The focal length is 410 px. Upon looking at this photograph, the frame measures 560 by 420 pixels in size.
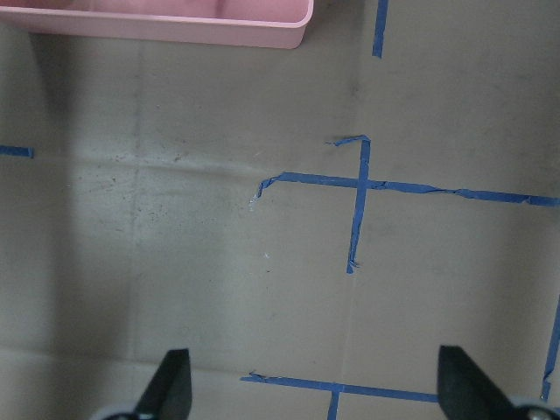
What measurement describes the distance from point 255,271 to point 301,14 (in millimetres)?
282

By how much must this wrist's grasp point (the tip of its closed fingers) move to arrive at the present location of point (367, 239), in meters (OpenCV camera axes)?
(0.084, -0.025, 0.293)

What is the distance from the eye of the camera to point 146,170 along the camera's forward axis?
456mm

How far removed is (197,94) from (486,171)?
32.3cm

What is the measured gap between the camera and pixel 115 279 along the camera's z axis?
474mm

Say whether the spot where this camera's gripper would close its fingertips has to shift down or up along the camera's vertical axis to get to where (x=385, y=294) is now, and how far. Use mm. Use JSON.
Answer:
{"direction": "down", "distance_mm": 38}

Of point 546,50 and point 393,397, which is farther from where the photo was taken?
point 393,397

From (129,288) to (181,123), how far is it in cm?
20.0

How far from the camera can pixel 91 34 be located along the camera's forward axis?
0.420 meters

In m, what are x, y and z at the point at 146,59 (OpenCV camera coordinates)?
(-0.147, -0.164, 0.441)

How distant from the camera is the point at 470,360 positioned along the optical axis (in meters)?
0.133

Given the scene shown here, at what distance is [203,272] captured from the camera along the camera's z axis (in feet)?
1.534

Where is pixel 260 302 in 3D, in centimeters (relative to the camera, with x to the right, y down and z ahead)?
(-2.5, 10.6, 46.8)

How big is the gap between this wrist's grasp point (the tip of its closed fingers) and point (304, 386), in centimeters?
35.2

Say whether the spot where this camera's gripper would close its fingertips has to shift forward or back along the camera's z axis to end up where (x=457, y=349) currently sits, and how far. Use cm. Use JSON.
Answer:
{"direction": "back", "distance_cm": 2.1}

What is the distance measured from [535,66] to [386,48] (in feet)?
0.510

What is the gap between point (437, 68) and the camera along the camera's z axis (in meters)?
0.427

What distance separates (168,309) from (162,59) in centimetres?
28.2

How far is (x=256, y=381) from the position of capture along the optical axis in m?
0.481

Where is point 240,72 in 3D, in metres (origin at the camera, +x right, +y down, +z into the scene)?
(-0.045, -0.148, 0.438)

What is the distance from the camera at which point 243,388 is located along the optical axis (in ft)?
1.583

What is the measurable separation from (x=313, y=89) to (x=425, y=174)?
15.2 centimetres

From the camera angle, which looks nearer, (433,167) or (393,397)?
(433,167)

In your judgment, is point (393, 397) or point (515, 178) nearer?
point (515, 178)

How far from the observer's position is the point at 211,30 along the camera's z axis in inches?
14.35
